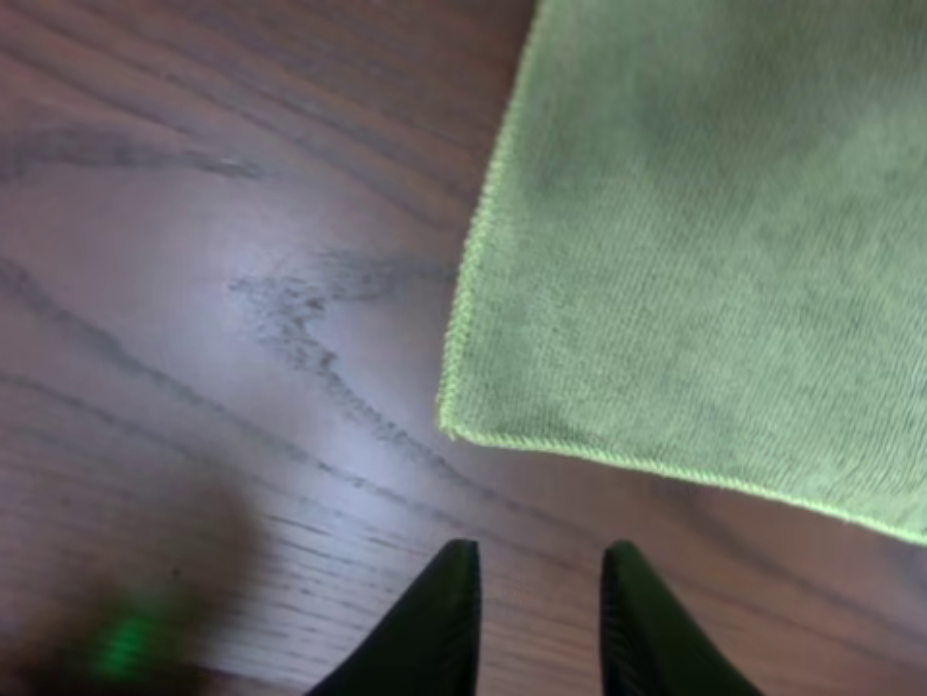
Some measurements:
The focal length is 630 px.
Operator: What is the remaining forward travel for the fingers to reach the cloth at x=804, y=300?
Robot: 0.096 m.
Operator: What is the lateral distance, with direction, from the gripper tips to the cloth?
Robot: Right by 0.077 m.
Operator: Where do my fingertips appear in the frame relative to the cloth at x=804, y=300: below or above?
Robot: Below.
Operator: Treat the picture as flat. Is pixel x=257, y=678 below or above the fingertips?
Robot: Below.
